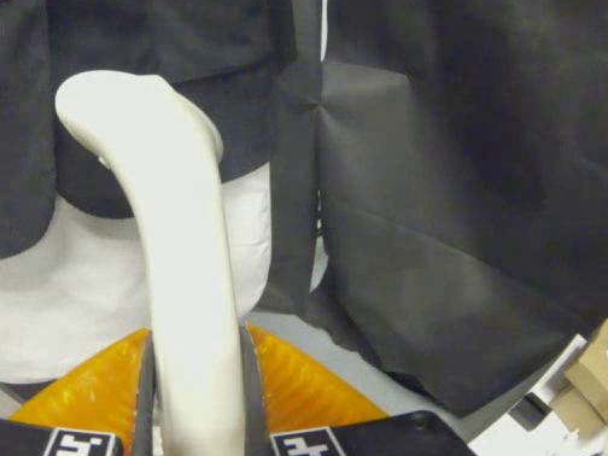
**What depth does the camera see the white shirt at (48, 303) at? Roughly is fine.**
27 centimetres.

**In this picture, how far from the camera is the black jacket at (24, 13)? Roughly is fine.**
14 centimetres.

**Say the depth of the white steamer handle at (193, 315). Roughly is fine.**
12 centimetres.

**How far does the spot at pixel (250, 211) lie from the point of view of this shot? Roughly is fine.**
34 centimetres.

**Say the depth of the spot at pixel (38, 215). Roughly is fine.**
21 centimetres.

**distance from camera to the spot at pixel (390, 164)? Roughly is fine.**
86 centimetres.

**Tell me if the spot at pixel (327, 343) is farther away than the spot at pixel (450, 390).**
Yes.

